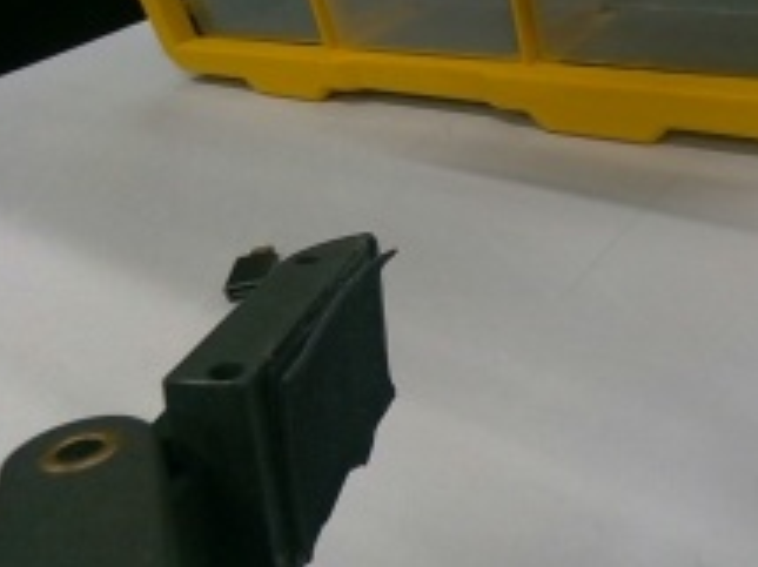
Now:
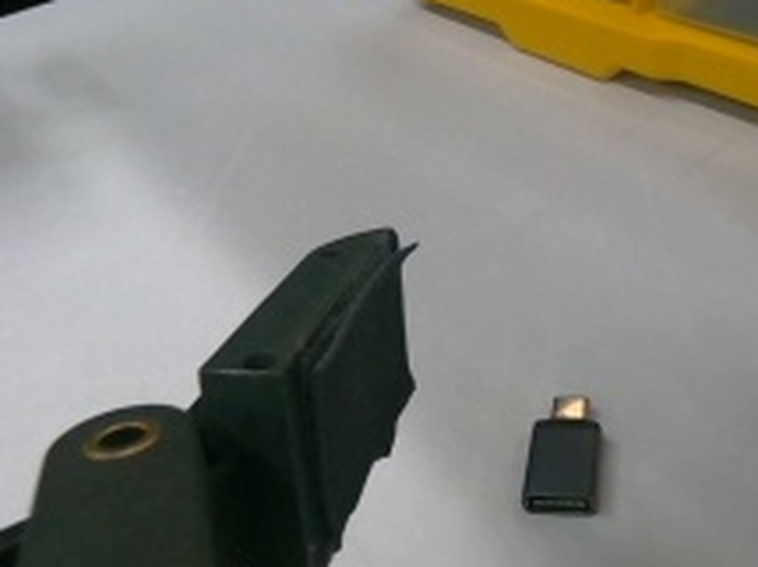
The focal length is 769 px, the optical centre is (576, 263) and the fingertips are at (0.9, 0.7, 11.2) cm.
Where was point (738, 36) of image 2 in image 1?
[391, 50]
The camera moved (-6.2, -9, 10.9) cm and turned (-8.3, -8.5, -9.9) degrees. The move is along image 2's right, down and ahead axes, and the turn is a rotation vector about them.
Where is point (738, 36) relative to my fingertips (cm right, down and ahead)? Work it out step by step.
Same point in image 1: (391, 50)
Lens distortion: small
With the camera's turn undone = (391, 50) rotated by (8.3, 8.5, 9.9) degrees = (551, -90)
Disparity in x = 551 - 738 = -187 px
Pixels from centre = 551 - 576 = -25 px
Depth = (focal length · move right - pixels from centre · move ahead) / disparity = (769 · (-6.2) - (-25) · 10.9) / (-187) = (-4767.8 - (-272.5)) / (-187) = -4495.3 / (-187) = 24.0 cm
Right of the camera = (x - centre x) · depth / focal length = (738 - 576) · 24.0 / 769 = 5.1 cm
Down from the camera = (y - centre y) · depth / focal length = (36 - 263) · 24.0 / 769 = -7.1 cm
From the fingertips = (right, down, depth) - fingertips = (5.1, -7.1, 24.0) - (0.9, 0.7, 11.2) = (4.2, -7.8, 12.8) cm
Would the fingertips close on that exact spot? no
